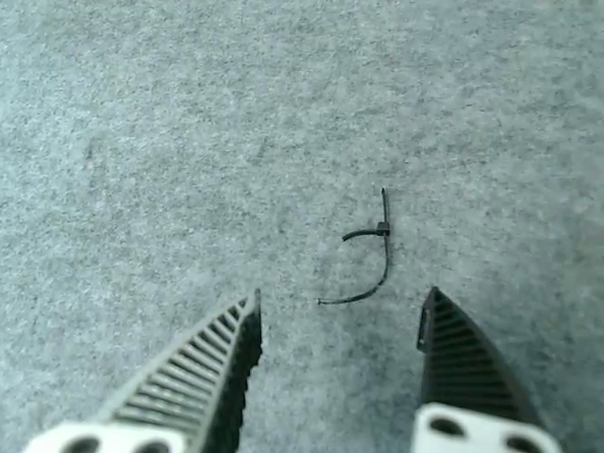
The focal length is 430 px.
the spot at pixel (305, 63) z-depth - 25.7 centimeters.
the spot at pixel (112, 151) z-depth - 25.0 centimeters.
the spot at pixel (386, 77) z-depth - 24.2 centimeters.
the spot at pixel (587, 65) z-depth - 22.4 centimeters.
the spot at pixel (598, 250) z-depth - 18.1 centimeters.
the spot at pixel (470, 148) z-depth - 21.3 centimeters.
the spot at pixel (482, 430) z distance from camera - 7.1 centimeters.
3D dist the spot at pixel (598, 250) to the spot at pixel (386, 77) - 13.6 centimeters.
